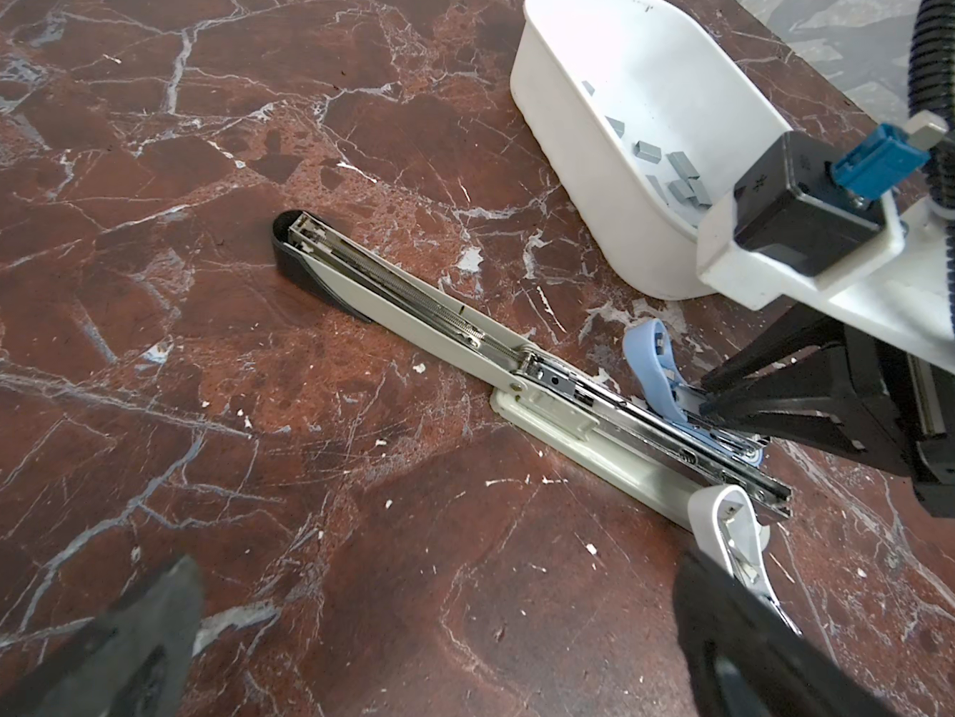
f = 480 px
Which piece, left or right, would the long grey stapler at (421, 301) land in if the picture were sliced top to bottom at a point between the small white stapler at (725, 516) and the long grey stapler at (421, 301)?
Left.
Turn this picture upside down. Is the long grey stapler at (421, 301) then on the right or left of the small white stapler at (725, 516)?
Right.
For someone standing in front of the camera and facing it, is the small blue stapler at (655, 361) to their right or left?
Left.
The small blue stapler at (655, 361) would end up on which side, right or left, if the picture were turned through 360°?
Right.
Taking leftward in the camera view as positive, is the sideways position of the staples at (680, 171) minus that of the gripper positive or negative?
Negative.
